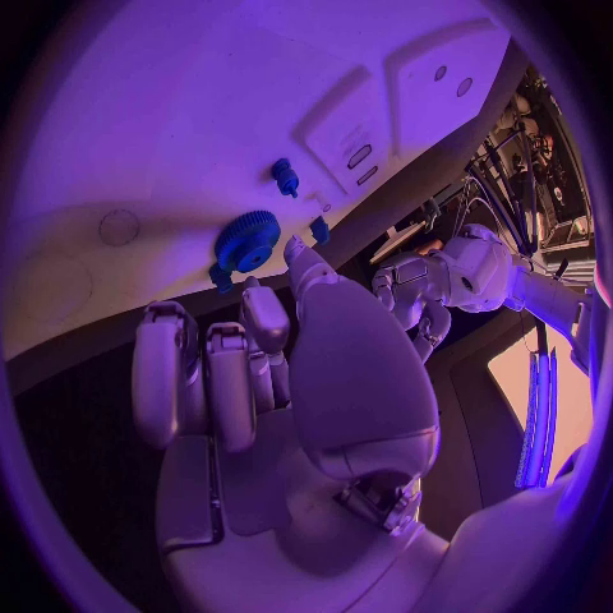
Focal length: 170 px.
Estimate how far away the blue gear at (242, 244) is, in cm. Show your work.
True span ≈ 5.4 cm
Edge pixels: (218, 257), (278, 227)
Apparent span = sqrt((278 - 218)^2 + (257 - 227)^2) = 67 px
Distance = focal length * true span / apparent span = 170 * 5.4 / 67 = 13.7 cm
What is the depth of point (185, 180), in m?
0.066
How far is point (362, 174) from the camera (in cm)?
13.9
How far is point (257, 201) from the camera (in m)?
0.115
